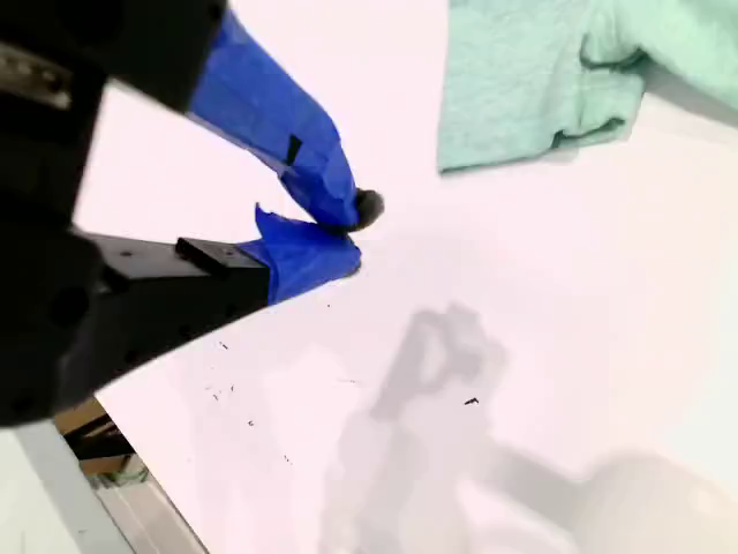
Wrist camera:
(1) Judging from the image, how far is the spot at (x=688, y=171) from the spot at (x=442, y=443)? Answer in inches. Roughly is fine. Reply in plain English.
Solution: Somewhere around 5 inches.
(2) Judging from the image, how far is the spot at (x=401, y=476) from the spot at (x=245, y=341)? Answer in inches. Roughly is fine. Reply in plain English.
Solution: Somewhere around 4 inches.
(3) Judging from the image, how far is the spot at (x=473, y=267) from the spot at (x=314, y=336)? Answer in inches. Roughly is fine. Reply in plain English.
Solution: Somewhere around 3 inches.
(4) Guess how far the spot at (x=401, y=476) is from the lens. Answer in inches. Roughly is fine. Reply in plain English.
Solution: Roughly 7 inches.
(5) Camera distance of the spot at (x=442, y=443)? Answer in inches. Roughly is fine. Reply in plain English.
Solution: Maybe 6 inches.
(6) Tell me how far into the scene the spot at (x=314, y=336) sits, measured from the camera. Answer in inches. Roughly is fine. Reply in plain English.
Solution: Close to 8 inches.
